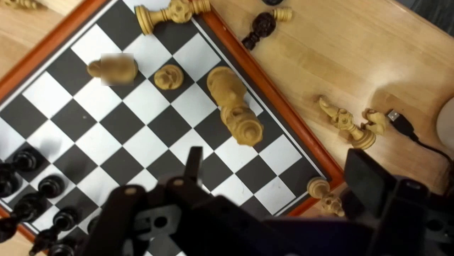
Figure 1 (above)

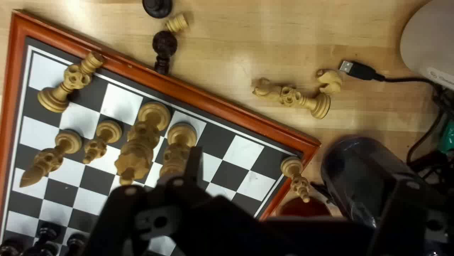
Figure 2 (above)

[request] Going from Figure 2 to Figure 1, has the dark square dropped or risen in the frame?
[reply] Risen.
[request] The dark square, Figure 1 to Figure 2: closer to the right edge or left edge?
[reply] Right edge.
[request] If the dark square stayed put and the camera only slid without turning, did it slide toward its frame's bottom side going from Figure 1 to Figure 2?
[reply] No.
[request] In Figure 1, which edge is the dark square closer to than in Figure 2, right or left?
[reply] Left.
